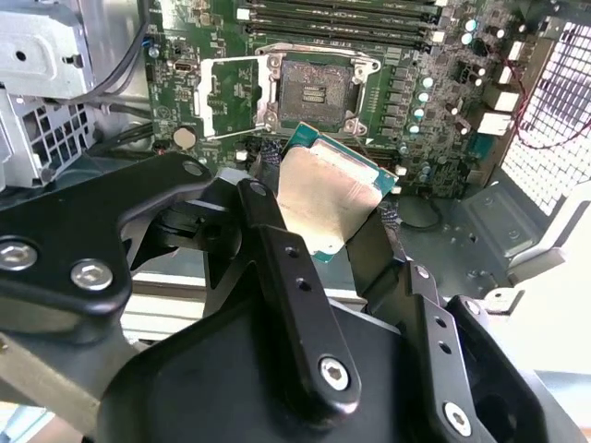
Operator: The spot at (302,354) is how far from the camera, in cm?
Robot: ~6.2cm
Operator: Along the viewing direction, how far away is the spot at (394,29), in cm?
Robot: ~28.2cm
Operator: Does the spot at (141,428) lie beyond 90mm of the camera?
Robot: no
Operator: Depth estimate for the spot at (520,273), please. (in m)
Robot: ~0.241m
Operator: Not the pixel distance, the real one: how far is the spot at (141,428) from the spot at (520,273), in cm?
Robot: ~25.8cm
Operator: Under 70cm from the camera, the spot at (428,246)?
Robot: yes
